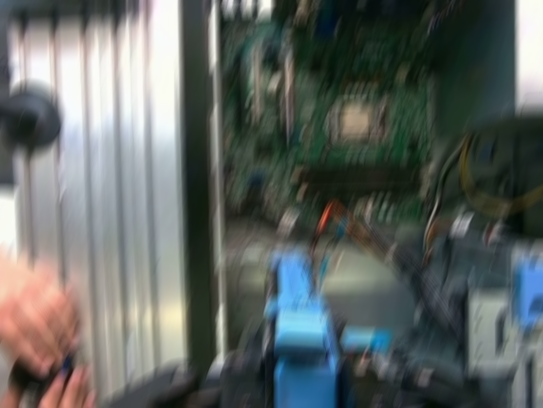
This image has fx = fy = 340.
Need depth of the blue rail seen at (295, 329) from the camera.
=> ~11.8cm
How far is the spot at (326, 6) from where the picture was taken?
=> ~37.4cm
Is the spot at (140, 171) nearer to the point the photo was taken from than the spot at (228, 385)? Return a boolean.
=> False
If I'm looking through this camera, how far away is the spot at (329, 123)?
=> ~40.4cm
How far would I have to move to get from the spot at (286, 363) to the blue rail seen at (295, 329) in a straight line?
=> ~1.1cm
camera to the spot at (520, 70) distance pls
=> ~26.1cm
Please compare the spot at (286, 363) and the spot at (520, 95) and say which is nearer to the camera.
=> The spot at (286, 363)
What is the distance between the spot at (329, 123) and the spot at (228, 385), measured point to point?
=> ~35.1cm
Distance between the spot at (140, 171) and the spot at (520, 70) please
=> ~40.1cm
